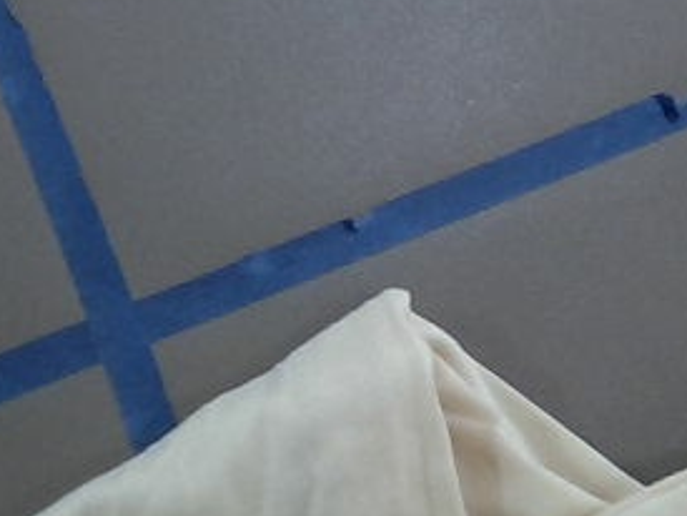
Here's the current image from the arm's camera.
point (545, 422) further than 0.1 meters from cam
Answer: yep
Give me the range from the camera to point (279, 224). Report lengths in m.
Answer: about 0.246 meters
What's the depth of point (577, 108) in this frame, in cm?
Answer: about 25.4 centimeters
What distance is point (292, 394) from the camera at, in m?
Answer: about 0.219 meters
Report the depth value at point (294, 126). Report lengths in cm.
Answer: about 25.5 centimeters
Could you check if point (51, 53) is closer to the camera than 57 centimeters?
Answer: yep
